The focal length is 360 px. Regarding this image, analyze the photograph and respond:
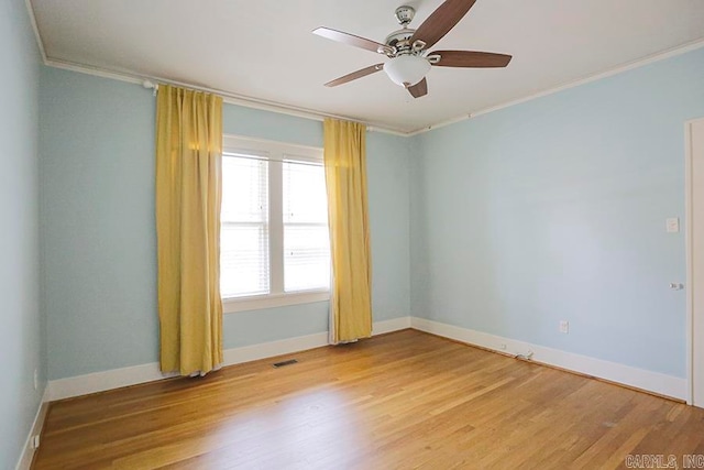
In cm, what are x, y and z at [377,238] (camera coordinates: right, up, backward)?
(36, -5, -495)

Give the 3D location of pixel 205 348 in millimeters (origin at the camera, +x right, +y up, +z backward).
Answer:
(-1397, -1078, -3408)

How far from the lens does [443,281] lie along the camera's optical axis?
4.80m

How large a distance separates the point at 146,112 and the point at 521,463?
401 centimetres

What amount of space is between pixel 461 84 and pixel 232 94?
7.60 feet

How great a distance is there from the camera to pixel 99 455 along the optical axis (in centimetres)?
222

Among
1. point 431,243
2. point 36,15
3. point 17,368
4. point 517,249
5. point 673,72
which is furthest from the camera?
point 431,243

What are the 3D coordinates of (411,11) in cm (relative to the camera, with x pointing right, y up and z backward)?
(39, 144, -231)

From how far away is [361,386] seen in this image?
10.5 ft

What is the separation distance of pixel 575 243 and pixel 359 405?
257 cm

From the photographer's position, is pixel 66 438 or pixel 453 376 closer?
pixel 66 438

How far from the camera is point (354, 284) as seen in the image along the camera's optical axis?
4512 millimetres

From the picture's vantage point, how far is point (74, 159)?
3014 millimetres

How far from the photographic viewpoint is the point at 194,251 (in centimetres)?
343

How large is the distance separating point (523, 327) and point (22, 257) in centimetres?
432

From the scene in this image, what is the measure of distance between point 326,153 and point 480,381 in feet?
9.76

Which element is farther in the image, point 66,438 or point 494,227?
point 494,227

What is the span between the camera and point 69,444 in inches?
92.0

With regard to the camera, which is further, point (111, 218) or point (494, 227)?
point (494, 227)

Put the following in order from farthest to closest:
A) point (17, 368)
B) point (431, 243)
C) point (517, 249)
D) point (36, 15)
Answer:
point (431, 243), point (517, 249), point (36, 15), point (17, 368)

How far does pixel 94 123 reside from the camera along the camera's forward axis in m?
3.10

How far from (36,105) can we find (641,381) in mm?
5351

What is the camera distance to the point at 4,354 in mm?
1672
